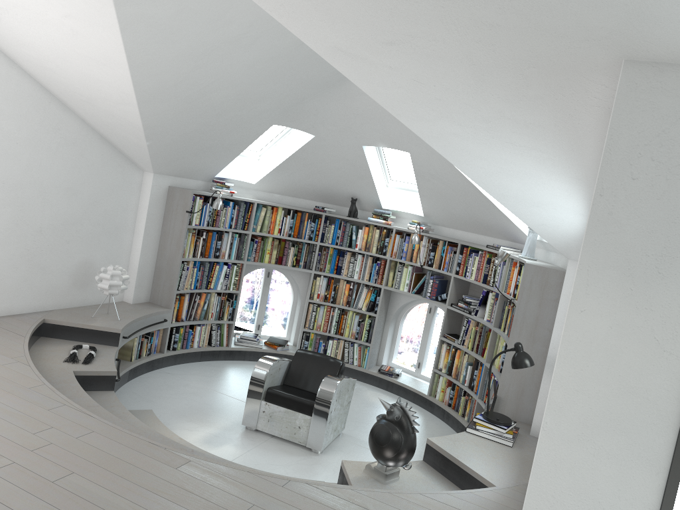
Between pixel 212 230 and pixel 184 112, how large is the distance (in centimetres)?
201

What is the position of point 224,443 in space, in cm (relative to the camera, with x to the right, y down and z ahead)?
(-102, 181, 516)

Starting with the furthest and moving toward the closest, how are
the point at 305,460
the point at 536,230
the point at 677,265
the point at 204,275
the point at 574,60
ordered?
the point at 204,275 → the point at 305,460 → the point at 536,230 → the point at 574,60 → the point at 677,265

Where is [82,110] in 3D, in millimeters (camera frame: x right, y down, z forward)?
(-2372, -1166, 5412)

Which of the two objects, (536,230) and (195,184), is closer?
(536,230)

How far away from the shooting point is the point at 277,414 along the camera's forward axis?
5.43 meters

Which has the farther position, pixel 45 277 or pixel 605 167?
pixel 45 277

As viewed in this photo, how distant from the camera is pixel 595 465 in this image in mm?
2574

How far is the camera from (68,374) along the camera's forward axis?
15.4ft

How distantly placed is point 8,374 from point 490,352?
4.37 metres

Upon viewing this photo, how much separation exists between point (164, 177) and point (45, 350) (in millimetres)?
2304

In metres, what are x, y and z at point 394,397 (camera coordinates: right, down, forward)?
(0.67, 1.97, 7.25)

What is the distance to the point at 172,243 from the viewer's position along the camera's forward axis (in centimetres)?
668

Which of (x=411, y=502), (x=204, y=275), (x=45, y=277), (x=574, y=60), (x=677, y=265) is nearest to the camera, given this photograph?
(x=677, y=265)

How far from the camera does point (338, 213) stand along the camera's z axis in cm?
794

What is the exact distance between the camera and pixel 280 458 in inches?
200

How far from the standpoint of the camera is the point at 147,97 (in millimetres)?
4793

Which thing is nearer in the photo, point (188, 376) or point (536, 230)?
point (536, 230)

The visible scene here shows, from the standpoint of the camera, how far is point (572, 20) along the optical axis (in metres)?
2.45

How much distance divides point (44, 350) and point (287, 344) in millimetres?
3339

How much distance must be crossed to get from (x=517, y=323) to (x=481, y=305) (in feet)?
4.49

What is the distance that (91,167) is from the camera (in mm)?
5836

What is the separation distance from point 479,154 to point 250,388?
3.16m
